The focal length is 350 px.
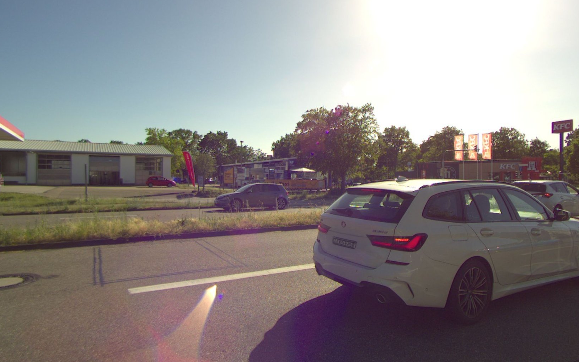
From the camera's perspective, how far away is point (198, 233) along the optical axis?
27.9 feet

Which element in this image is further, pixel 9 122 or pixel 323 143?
pixel 9 122

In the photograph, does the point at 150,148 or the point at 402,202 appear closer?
the point at 402,202

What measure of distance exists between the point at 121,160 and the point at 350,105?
1433 inches

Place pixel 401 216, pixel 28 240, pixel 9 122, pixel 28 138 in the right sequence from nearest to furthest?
pixel 401 216
pixel 28 240
pixel 9 122
pixel 28 138

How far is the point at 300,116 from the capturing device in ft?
110

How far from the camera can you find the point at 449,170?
248ft

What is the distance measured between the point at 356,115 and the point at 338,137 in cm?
354

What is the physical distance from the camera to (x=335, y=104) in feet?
107

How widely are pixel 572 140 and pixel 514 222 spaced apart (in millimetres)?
71964

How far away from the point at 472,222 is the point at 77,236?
7.47 metres

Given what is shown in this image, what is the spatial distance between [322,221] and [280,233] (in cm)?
472

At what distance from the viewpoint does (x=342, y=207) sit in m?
3.90

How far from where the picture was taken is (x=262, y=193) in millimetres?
19241

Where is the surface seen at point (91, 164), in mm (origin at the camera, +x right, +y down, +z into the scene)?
(-28260, -2281, 50372)

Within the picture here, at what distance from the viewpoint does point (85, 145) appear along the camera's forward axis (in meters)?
51.8

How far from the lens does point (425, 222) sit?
346 centimetres

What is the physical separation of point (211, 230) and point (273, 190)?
35.7 feet

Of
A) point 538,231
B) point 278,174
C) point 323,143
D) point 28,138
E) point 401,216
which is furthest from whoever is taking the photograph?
point 28,138

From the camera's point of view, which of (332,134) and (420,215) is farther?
(332,134)

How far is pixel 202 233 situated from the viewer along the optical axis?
860 cm

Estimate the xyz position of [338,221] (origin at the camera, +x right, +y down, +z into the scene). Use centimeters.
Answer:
(54, 42, 383)

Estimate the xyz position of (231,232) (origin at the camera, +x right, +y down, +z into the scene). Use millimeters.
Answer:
(-1447, 1231, 8877)
